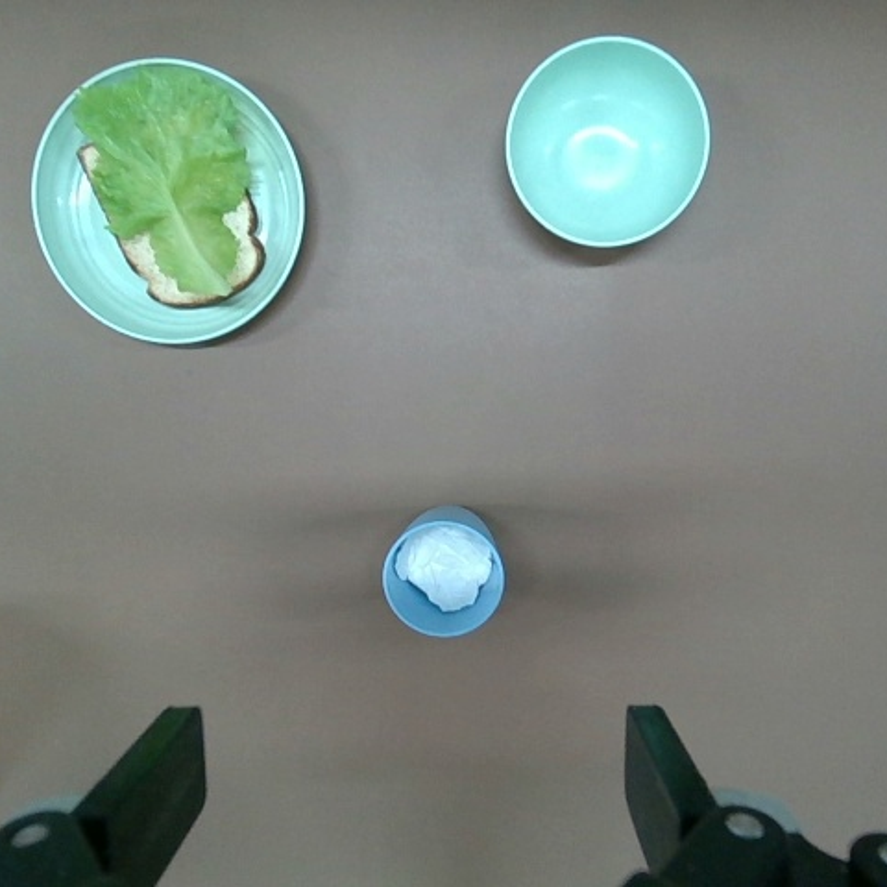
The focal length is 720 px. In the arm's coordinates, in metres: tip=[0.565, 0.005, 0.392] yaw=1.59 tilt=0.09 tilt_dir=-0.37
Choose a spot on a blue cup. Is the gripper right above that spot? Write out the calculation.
Blue cup: at (409, 601)
Going straight down, the gripper lands at: (466, 445)
Error right in the image ≈ -0.039 m
Error up in the image ≈ -0.098 m
Image right, in the arm's axes = (cos(yaw), sin(yaw)) = (cos(1.59), sin(1.59)) = (-0.019, 1.000)
Image up, in the arm's axes = (-sin(yaw), cos(yaw)) = (-1.000, -0.019)
Move = error right × image right + error up × image up = -0.039 × (-0.019, 1.000) + (-0.098) × (-1.000, -0.019) = (0.099, -0.037) m
Goal = tip + move = (0.565, 0.005) + (0.099, -0.037) = (0.664, -0.032) m
Length of the move = √(0.099² + (-0.037)²) = 0.106 m
Lined up (within 0.02 m)? 0.106 ≥ 0.02, so no
